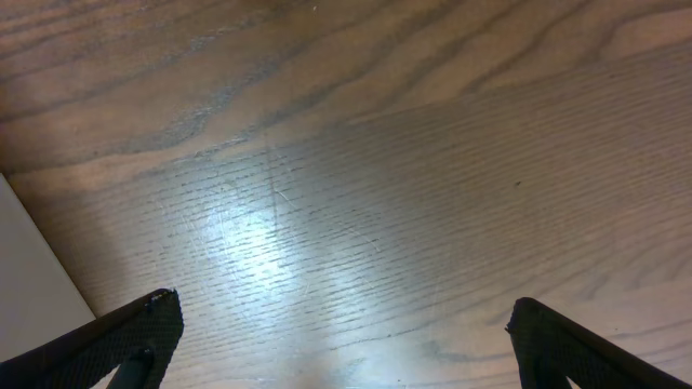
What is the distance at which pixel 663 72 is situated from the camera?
0.20 m

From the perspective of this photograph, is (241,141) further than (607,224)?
No

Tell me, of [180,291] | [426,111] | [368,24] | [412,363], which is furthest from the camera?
[412,363]

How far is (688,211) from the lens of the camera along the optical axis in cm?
24.1

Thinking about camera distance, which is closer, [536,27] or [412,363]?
[536,27]

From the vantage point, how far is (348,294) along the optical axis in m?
0.24

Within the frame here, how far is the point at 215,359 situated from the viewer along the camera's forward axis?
259 millimetres

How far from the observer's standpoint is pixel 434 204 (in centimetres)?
22.2

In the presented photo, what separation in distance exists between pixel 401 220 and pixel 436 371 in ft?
0.48

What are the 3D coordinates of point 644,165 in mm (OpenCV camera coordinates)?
(194, -18, 223)

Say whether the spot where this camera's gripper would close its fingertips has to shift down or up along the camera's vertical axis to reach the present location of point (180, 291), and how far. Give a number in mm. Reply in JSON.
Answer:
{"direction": "down", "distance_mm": 30}

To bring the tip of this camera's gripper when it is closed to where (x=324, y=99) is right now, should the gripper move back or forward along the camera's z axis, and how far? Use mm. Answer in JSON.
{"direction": "forward", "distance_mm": 95}

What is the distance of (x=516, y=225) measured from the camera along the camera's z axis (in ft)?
0.77

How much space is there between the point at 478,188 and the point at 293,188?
0.12 metres

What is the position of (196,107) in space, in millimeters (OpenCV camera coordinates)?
(-78, -46, 186)

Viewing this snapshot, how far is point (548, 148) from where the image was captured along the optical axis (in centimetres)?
21.3

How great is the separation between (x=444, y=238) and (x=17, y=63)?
0.25 metres

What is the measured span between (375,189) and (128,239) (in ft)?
0.51

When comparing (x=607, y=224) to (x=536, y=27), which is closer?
(x=536, y=27)

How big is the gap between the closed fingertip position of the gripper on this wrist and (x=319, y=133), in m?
0.12

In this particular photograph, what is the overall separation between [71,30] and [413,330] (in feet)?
0.91

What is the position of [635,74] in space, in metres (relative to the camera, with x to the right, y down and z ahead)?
(0.167, -0.068, 0.199)

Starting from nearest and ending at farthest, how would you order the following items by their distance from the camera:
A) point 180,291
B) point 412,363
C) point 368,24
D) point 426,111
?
point 368,24, point 426,111, point 180,291, point 412,363

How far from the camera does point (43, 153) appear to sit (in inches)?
7.42

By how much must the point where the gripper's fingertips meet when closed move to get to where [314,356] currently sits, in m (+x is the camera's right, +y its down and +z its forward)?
(-0.022, 0.089, 0.171)

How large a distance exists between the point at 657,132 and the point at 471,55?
13.3cm

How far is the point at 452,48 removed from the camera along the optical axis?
0.605 ft
